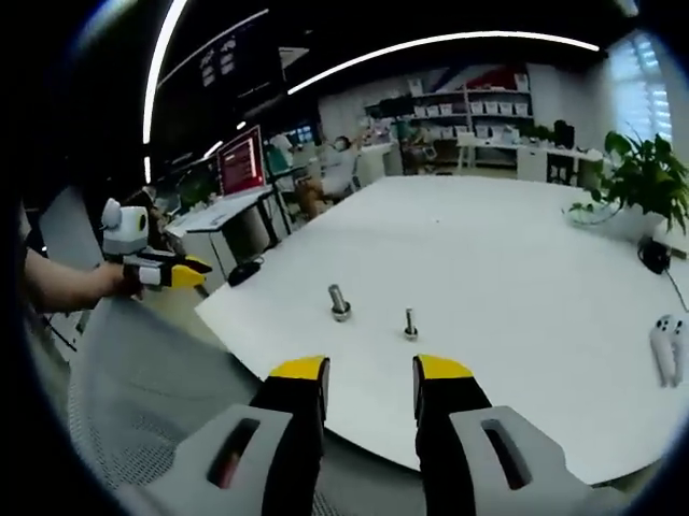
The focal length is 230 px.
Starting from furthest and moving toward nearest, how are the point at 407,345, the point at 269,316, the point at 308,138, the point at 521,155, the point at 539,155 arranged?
the point at 308,138 > the point at 521,155 > the point at 539,155 > the point at 269,316 > the point at 407,345

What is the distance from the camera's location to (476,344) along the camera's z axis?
0.286 m

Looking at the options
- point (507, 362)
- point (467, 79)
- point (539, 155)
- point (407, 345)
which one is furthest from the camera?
point (467, 79)

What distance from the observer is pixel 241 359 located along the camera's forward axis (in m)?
0.347

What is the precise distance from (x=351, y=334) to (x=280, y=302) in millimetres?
202

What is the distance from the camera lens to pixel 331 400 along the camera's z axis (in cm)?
26.3

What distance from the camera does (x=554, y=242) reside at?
0.431 meters

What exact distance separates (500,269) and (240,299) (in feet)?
2.010

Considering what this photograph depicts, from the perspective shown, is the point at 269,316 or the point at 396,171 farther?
the point at 396,171

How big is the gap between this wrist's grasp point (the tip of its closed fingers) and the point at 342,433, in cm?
18.5

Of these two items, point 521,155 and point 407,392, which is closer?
point 407,392

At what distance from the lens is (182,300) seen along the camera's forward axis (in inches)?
79.32

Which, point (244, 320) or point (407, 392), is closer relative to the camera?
point (407, 392)

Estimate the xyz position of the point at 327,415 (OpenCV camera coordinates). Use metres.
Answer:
(-0.043, 0.205, 0.243)

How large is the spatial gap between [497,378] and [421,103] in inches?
232.41

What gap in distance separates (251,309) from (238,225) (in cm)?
209.0

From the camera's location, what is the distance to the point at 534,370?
8.45 inches

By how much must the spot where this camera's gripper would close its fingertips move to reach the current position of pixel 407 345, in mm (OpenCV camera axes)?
(58, 76, 191)

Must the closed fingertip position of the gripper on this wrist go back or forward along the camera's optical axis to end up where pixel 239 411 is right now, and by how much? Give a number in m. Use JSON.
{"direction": "back", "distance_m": 0.075}

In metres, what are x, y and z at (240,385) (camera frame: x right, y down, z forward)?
(-0.208, 0.220, 0.308)

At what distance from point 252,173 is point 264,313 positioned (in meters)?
0.563

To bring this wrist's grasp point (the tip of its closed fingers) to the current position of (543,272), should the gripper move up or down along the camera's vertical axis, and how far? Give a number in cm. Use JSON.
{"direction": "up", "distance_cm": 2.6}

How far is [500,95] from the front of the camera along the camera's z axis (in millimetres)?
3241

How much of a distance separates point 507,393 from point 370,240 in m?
0.512

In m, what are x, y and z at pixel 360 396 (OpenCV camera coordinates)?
(-0.001, 0.183, 0.263)

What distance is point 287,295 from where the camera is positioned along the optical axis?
0.497 metres

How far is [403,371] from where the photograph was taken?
28.2 cm
